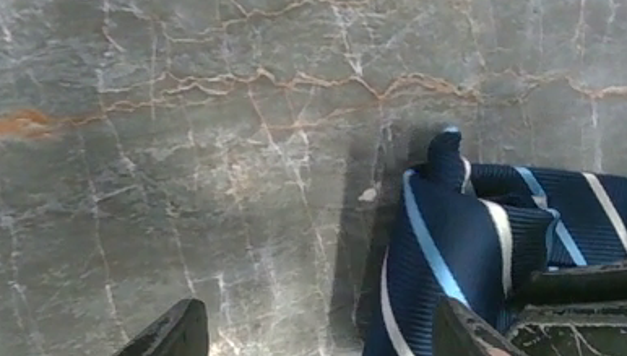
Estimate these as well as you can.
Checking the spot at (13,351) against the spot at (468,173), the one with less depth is the spot at (13,351).
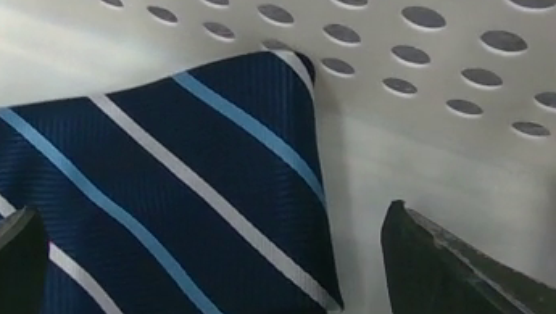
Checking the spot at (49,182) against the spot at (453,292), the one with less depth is the spot at (453,292).
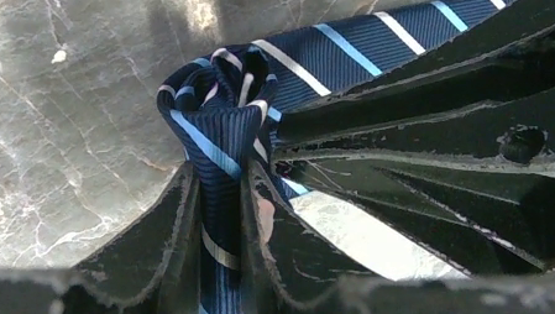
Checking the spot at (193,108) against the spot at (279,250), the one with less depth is the spot at (279,250).
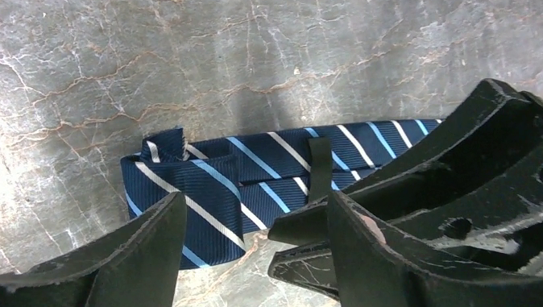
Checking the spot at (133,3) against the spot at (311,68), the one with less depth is the spot at (133,3).
